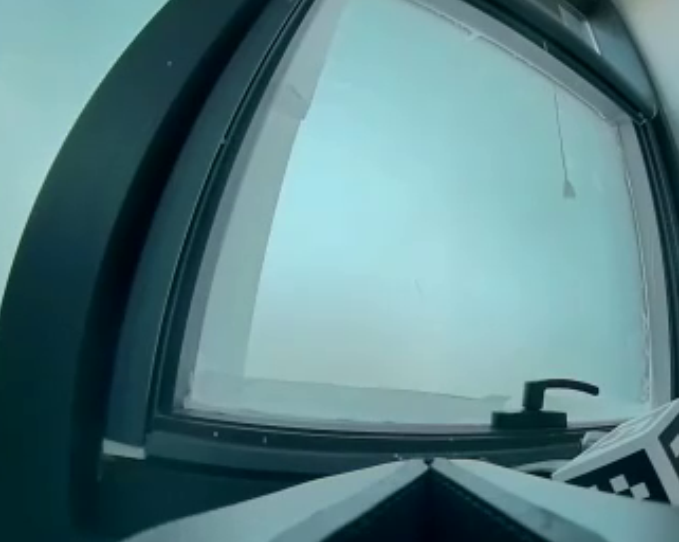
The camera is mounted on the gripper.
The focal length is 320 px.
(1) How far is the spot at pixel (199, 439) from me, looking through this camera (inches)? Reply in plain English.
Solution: The spot at pixel (199, 439) is at a depth of 9 inches.
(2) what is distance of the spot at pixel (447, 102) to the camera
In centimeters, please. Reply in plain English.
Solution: The camera is separated from the spot at pixel (447, 102) by 47 centimeters.
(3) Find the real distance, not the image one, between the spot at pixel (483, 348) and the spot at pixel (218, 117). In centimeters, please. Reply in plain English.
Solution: Between the spot at pixel (483, 348) and the spot at pixel (218, 117), the distance is 38 centimeters.
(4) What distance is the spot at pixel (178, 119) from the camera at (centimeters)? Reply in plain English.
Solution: The range from the camera to the spot at pixel (178, 119) is 26 centimeters.
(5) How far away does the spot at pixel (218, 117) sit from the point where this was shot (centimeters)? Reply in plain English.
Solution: From the viewpoint of this photo, the spot at pixel (218, 117) is 28 centimeters away.
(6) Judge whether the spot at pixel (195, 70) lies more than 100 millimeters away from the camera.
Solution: yes
